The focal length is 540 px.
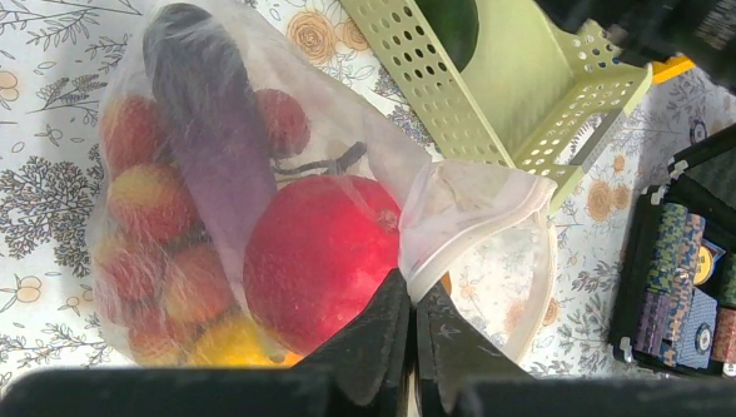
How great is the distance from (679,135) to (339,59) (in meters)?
0.491

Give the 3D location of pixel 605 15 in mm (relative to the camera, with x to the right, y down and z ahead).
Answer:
(126, -102, 274)

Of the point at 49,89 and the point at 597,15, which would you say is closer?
the point at 597,15

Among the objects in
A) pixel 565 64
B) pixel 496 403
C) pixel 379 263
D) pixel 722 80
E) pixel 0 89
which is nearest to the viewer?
pixel 496 403

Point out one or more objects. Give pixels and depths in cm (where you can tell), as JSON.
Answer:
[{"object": "red fruit", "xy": [319, 256], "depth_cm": 17.2}, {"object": "purple eggplant", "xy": [207, 118], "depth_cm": 22.9}, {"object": "bag", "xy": [157, 93], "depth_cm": 24.6}, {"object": "zipper strip", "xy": [476, 232]}]

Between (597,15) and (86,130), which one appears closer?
(597,15)

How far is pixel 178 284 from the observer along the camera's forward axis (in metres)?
0.242

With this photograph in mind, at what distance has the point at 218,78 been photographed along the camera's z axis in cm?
23.7

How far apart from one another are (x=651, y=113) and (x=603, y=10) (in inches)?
16.64

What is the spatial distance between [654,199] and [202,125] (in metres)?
0.542

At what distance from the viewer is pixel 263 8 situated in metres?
0.389

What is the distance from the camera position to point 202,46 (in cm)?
24.7

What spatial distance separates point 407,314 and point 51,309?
296 millimetres

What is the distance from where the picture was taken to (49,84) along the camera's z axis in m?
0.329

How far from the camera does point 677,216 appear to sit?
58.6cm

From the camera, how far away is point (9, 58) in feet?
1.049

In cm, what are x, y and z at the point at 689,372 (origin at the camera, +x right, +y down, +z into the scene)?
(40.6, 20.8, 63.9)

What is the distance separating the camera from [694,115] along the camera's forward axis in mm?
682
